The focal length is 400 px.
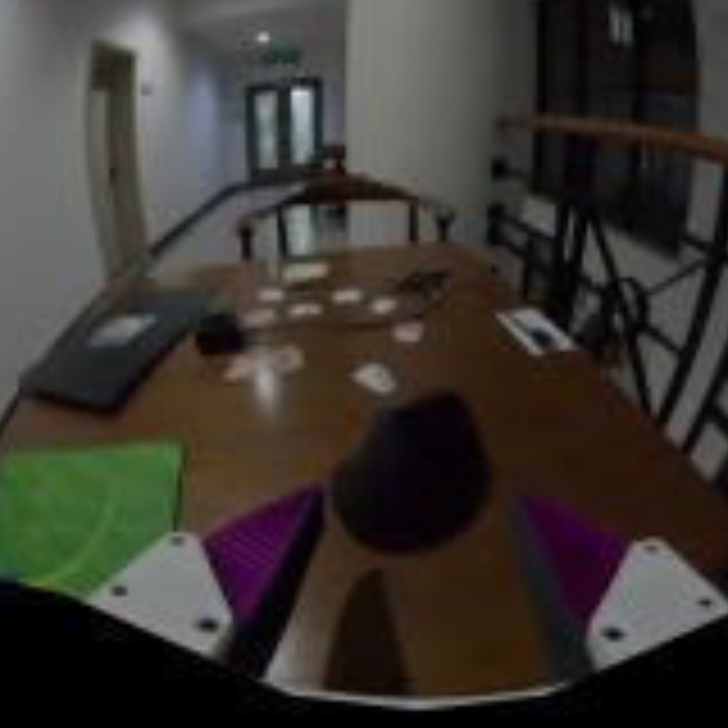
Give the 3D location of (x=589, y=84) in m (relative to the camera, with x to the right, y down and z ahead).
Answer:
(2.747, -3.616, 3.523)

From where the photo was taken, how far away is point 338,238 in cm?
362.4

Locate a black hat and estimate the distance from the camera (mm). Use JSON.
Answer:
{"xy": [411, 480], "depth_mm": 221}

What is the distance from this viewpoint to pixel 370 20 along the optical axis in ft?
3.838

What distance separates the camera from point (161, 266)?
125.52 inches

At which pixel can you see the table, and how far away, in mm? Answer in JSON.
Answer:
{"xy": [229, 411], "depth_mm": 347}

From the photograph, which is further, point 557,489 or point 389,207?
point 389,207

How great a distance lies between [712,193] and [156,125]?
534.3 centimetres

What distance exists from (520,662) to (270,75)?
23.808ft

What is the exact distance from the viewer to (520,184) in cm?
153.3

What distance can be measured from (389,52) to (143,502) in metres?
1.648

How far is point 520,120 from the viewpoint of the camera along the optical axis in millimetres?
1104

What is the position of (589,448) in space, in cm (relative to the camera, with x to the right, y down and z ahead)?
(17.8, 7.0, 27.8)

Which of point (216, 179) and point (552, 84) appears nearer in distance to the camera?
point (552, 84)

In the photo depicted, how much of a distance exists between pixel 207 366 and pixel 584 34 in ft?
19.209

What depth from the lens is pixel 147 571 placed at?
0.286 ft

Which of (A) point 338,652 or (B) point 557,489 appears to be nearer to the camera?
(A) point 338,652

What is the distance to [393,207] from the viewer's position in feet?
5.420

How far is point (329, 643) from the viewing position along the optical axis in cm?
17.5
